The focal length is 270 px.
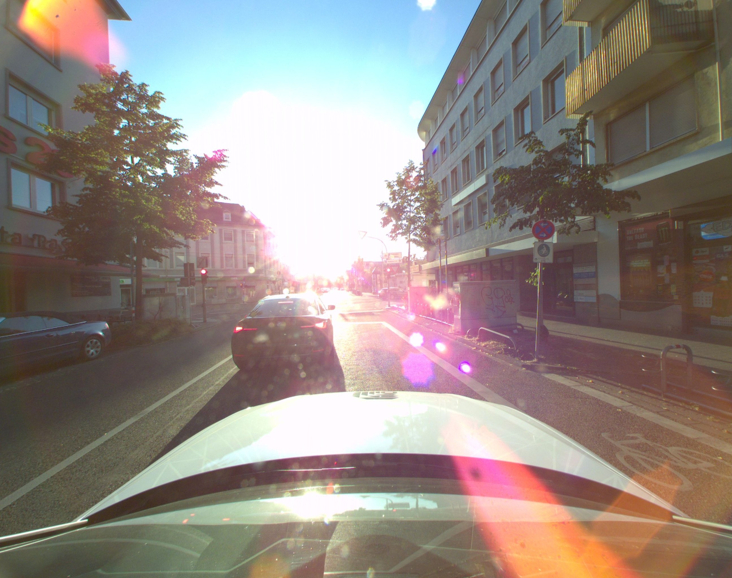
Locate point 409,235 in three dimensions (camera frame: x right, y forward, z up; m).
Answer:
(2.40, 17.04, 3.18)

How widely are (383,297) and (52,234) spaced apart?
2607cm

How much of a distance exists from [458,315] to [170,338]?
10241mm

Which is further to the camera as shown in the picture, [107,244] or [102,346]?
[107,244]

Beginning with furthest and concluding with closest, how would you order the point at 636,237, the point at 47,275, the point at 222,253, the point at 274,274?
the point at 274,274
the point at 222,253
the point at 47,275
the point at 636,237

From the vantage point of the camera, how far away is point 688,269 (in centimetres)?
700

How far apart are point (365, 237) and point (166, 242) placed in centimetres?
1310

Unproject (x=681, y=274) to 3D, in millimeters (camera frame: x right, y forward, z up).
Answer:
(7986, 7049, 324)

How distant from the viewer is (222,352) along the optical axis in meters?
7.09

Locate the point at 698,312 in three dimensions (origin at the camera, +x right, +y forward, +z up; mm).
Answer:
(8186, 6844, -611)

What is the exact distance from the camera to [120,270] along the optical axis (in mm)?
12679

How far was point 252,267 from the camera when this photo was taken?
40.9 m

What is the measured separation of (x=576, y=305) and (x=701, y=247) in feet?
12.5

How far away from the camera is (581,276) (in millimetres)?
9929

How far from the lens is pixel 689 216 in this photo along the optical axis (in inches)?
264

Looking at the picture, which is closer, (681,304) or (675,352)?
(675,352)

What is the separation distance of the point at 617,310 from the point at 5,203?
67.2 ft

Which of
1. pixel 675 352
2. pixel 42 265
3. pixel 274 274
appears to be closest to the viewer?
pixel 675 352

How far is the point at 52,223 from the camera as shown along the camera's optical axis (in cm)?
1075

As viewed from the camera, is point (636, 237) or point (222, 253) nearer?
point (636, 237)

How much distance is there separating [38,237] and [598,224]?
1996 cm

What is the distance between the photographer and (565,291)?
12.9 meters

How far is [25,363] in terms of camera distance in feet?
17.9
